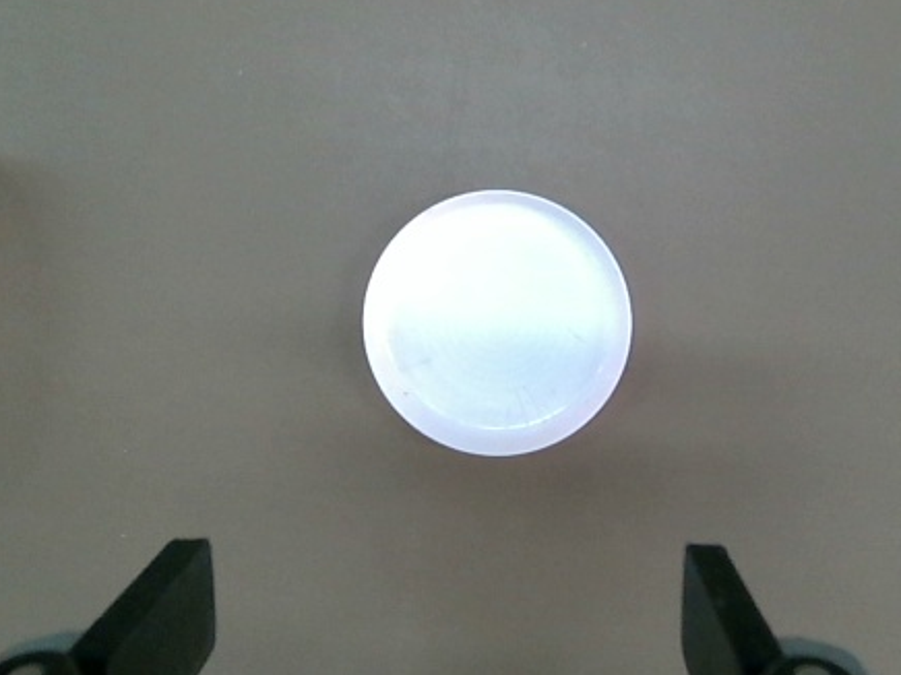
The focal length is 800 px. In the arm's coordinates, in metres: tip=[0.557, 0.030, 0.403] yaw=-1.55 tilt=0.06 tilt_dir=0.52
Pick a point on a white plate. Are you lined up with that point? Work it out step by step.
White plate: at (496, 316)
Spot straight below the gripper: (506, 322)
Offset right in the image ≈ -0.007 m
Offset up in the image ≈ 0.004 m
Image right, in the arm's axes = (cos(yaw), sin(yaw)) = (cos(-1.55), sin(-1.55)) = (0.021, -1.000)
Image up, in the arm's axes = (-sin(yaw), cos(yaw)) = (1.000, 0.021)
Move = offset right × image right + offset up × image up = -0.007 × (0.021, -1.000) + 0.004 × (1.000, 0.021) = (0.004, 0.007) m
Goal = tip + move = (0.557, 0.030) + (0.004, 0.007) = (0.561, 0.037) m
Distance to move = √(0.004² + 0.007²) = 0.008 m
Lined up (within 0.02 m)? 0.008 < 0.02, so yes
